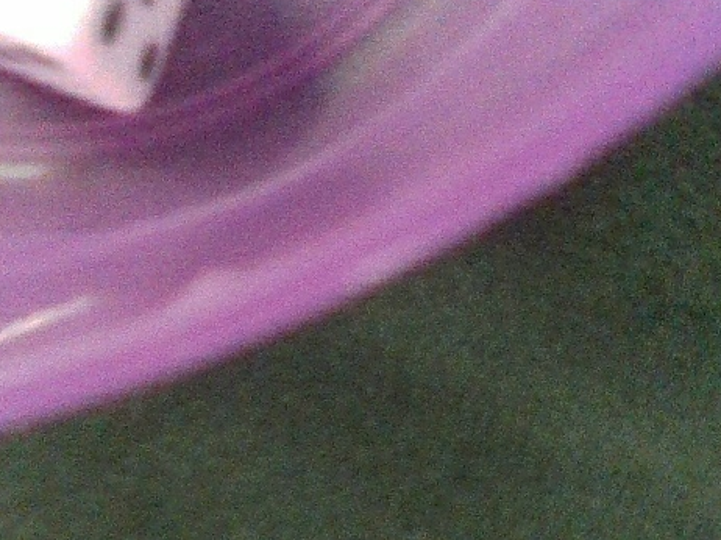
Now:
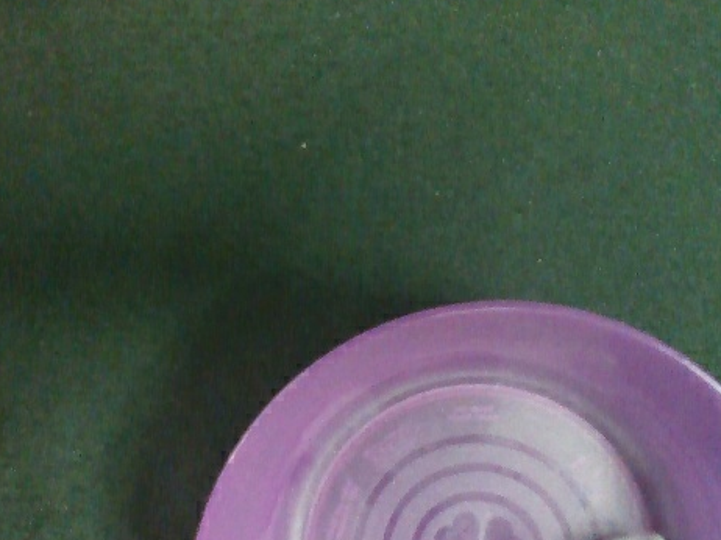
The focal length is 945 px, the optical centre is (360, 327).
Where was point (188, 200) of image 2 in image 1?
out of view
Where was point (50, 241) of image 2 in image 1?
out of view
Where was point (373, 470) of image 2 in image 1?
out of view
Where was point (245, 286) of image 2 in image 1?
out of view
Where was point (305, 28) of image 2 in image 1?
out of view
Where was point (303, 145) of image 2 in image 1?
out of view
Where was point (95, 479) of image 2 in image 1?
out of view
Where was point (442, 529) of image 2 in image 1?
out of view
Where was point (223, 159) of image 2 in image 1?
out of view
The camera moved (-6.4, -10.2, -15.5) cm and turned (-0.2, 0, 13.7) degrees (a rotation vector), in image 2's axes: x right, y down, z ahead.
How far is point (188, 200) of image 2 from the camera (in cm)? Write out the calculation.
In image 1: out of view, so can't triangulate
Estimated depth ≈ 23.0 cm
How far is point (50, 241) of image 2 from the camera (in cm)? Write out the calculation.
In image 1: out of view, so can't triangulate
Estimated depth ≈ 23.1 cm
